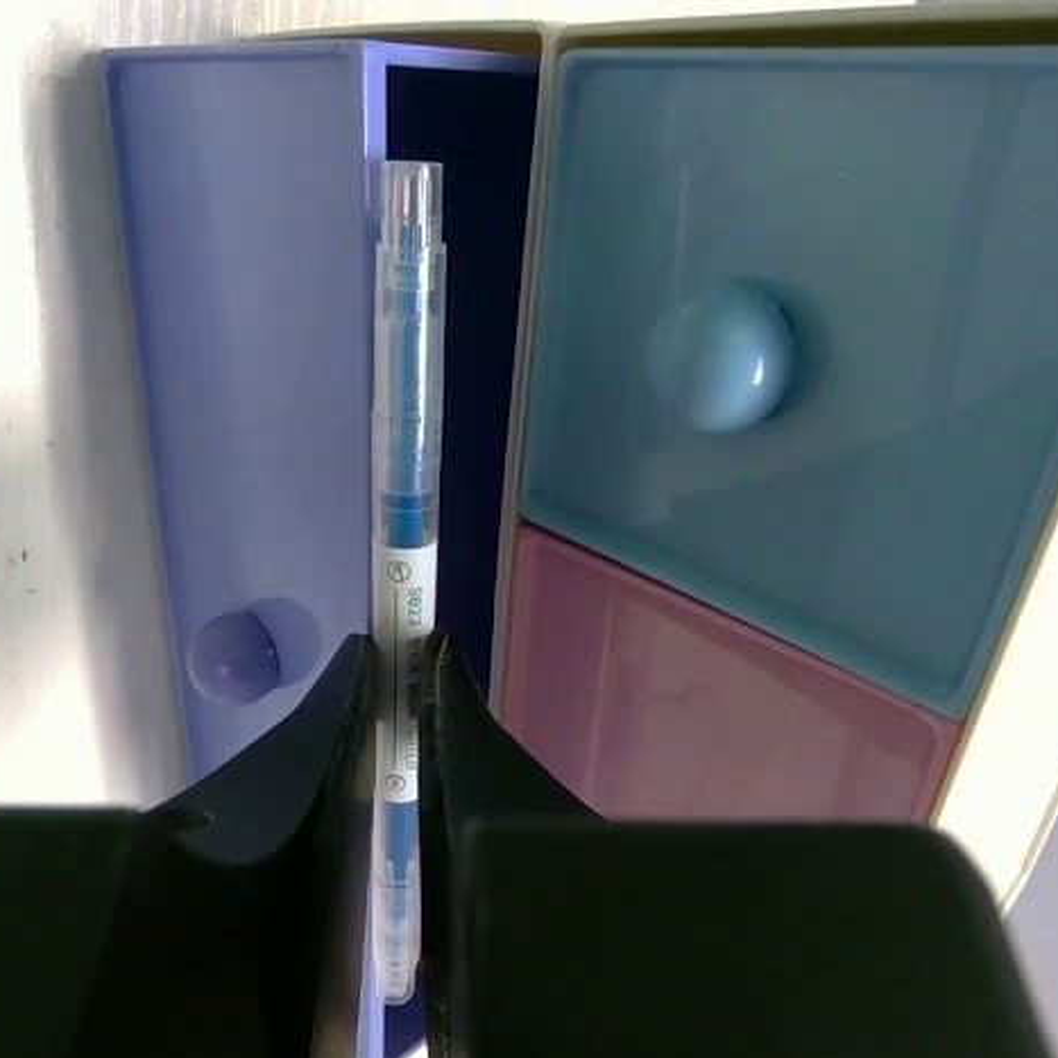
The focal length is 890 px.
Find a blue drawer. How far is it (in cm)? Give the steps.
Location: (839, 277)
Edge pixels: (814, 652), (869, 49)
Span in the image = sqrt((869 - 814)**2 + (652 - 49)**2) = 606 px
True span ~ 7.4 cm
Distance = focal length * true span / span in the image = 890 * 7.4 / 606 = 10.9 cm
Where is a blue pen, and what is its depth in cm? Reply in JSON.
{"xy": [411, 248], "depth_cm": 11.6}
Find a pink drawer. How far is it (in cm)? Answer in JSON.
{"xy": [662, 707], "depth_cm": 14.8}
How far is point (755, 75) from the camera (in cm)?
10.6
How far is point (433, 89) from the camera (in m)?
0.13
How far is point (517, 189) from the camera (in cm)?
14.2
